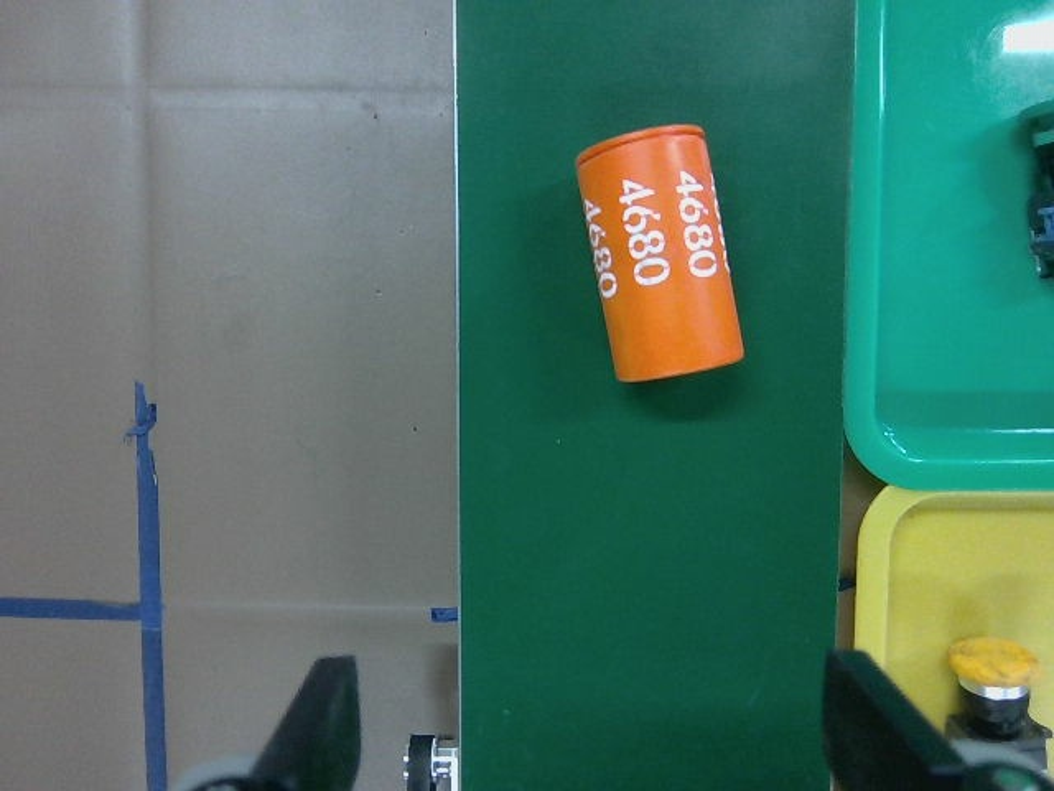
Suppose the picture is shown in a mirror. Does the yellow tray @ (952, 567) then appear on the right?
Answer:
no
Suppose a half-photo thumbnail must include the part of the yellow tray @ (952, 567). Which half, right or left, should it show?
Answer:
right
